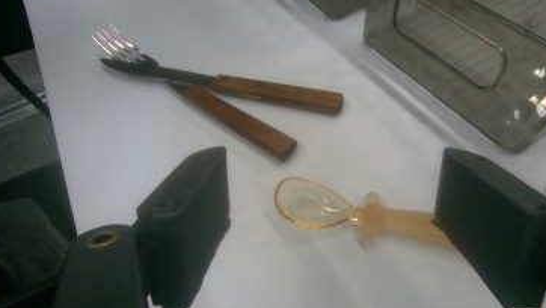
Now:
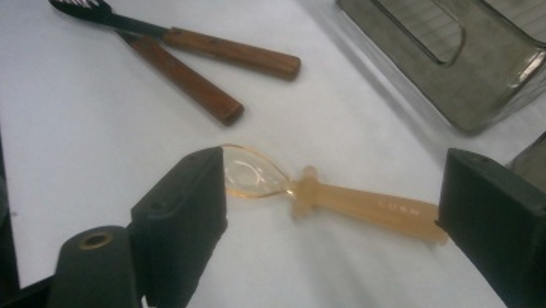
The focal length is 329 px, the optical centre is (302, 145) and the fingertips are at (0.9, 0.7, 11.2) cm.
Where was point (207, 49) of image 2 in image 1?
[254, 92]
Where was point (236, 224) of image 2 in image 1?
[306, 252]
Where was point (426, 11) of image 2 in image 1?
[448, 42]
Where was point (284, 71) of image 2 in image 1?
[329, 107]
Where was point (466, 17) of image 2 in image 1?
[503, 42]
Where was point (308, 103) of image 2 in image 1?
[356, 134]
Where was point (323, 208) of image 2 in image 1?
[389, 232]
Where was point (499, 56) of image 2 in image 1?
[541, 76]
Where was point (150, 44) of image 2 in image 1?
[199, 91]
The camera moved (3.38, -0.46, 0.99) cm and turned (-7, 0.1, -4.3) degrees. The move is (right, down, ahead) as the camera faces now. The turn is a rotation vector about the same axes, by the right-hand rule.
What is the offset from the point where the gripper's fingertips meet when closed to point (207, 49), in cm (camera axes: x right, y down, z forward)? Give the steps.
In image 1: (254, 92)
Lens distortion: small
Corrected for the turn = (254, 92) rotated by (7, -0.1, 4.3) degrees = (258, 46)
Parallax in x = 258 − 207 = 51 px
Pixels from centre = 258 − 302 = -44 px
Depth = (focal length × move right − pixels from centre × move ahead) ÷ parallax = (329 × 3.38 − (-44) × 0.99) ÷ 51 = (1112.02 − (-43.56)) ÷ 51 = 1155.58 ÷ 51 = 22.7 cm
Right of the camera = (x − centre x) × depth ÷ focal length = (207 − 302) × 22.7 ÷ 329 = -6.6 cm
Down from the camera = (y − centre y) × depth ÷ focal length = (49 − 145) × 22.7 ÷ 329 = -6.6 cm
Offset = (right, down, depth) − fingertips = (-6.6, -6.6, 22.7) − (0.9, 0.7, 11.2) = (-7.5, -7.3, 11.5) cm
Between the fingers? no
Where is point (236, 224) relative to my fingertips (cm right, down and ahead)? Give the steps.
In image 1: (306, 252)
Lens distortion: small
Corrected for the turn = (306, 252) rotated by (7, -0.1, 4.3) degrees = (299, 209)
Parallax in x = 299 − 236 = 63 px
Pixels from centre = 299 − 302 = -3 px
Depth = (focal length × move right − pixels from centre × move ahead) ÷ parallax = (329 × 3.38 − (-3) × 0.99) ÷ 63 = (1112.02 − (-2.97)) ÷ 63 = 1114.99 ÷ 63 = 17.7 cm
Right of the camera = (x − centre x) × depth ÷ focal length = (236 − 302) × 17.7 ÷ 329 = -3.6 cm
Down from the camera = (y − centre y) × depth ÷ focal length = (224 − 145) × 17.7 ÷ 329 = 4.3 cm
Offset = (right, down, depth) − fingertips = (-3.6, 4.3, 17.7) − (0.9, 0.7, 11.2) = (-4.5, 3.6, 6.5) cm
Between the fingers? no
